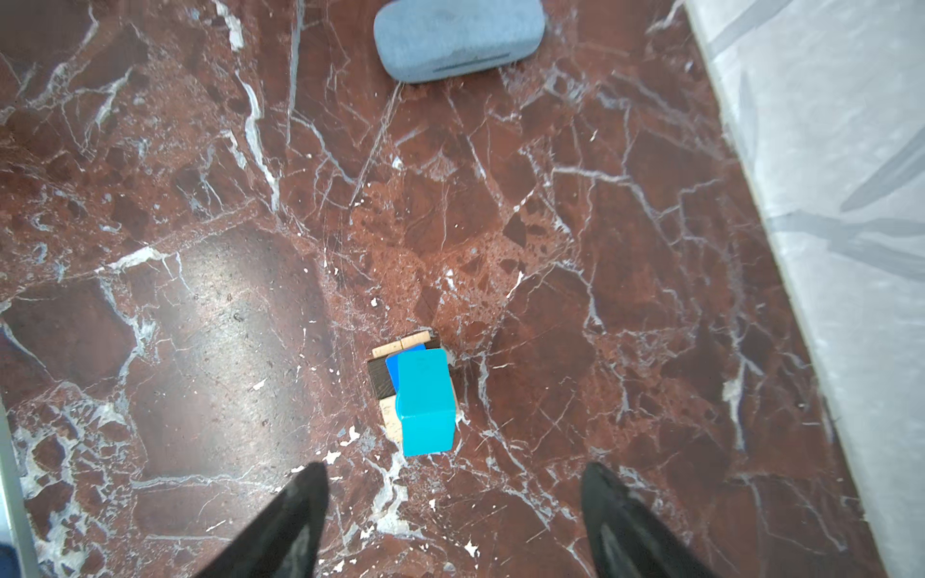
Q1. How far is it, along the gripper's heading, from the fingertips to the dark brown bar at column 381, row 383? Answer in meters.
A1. Something like 0.139 meters.

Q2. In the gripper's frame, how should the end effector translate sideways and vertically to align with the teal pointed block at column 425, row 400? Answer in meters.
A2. You'd move 0.012 meters to the left and 0.044 meters down.

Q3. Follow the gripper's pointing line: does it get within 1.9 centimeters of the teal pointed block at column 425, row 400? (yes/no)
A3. No

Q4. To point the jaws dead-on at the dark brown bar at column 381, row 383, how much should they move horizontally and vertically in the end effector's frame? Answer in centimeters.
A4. The alignment correction needed for the dark brown bar at column 381, row 383 in the gripper's own frame is 5.3 centimeters to the left and 9.0 centimeters down.

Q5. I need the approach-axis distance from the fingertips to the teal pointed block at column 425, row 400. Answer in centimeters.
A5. Around 7.4 centimeters forward.

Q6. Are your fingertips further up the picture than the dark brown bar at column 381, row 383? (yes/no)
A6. No.

